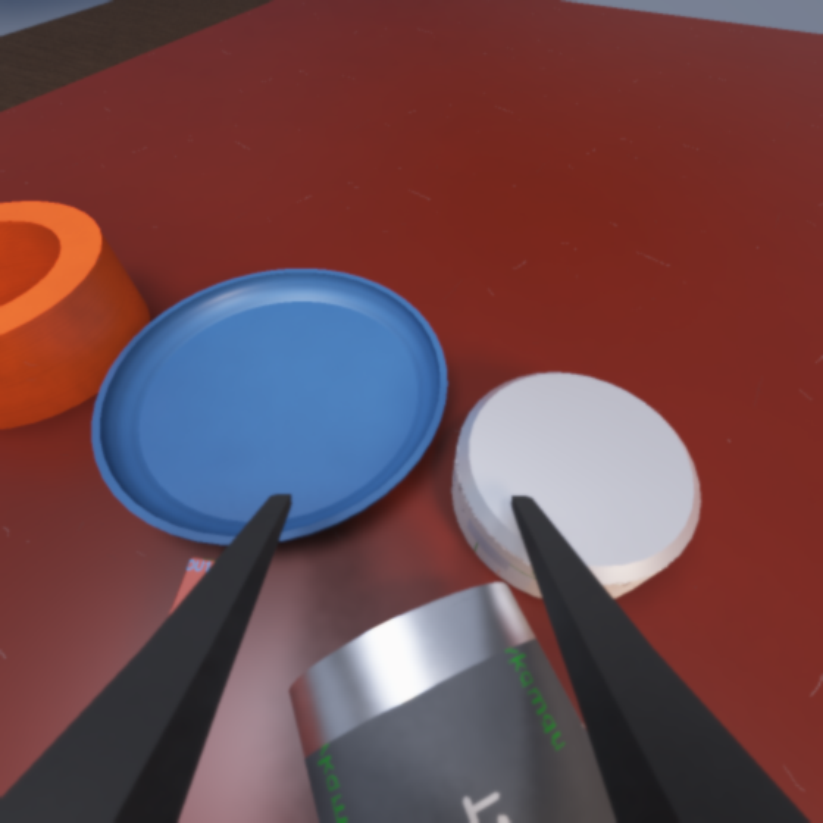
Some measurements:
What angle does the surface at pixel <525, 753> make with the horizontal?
~21 deg.
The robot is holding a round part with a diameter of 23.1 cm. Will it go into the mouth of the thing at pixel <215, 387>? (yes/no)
No.
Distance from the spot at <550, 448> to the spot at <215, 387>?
~15.8 cm.
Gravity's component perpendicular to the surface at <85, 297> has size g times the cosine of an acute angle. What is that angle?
~90 deg.
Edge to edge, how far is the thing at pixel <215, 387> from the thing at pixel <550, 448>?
~1.2 cm.
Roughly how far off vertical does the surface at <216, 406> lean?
~90 deg.
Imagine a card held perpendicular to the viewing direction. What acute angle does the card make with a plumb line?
~54 deg.
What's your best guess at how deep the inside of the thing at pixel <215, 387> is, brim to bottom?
~1.2 cm.
